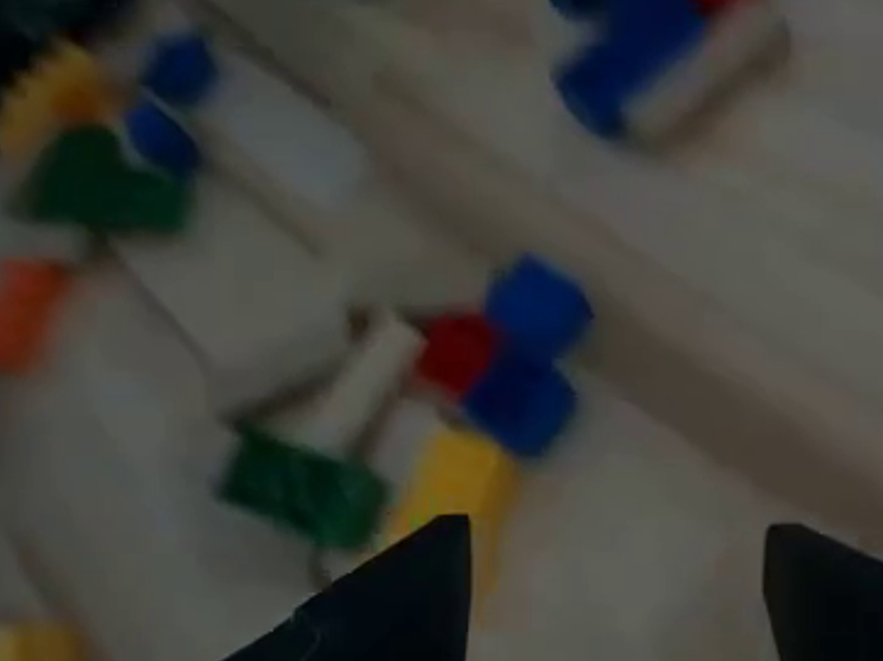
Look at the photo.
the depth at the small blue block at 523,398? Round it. Roughly 30 cm
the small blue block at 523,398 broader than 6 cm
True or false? False
